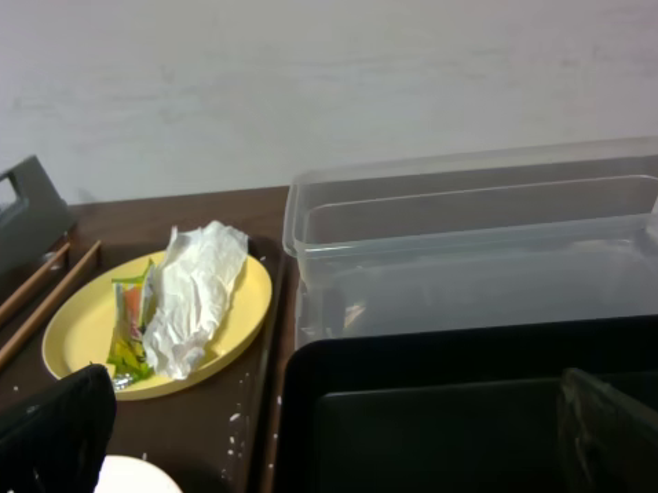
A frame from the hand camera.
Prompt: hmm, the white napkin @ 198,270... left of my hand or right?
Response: left

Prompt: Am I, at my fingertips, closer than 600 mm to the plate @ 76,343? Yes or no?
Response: yes

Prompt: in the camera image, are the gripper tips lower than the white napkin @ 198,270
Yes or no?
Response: yes

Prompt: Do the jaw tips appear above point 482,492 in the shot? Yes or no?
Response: yes

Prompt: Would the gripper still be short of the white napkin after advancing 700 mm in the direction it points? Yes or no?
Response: no

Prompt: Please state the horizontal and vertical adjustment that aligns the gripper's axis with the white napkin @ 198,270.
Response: 115 mm to the left, 114 mm down

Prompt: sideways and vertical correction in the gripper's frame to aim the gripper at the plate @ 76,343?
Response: 208 mm to the left, 155 mm down

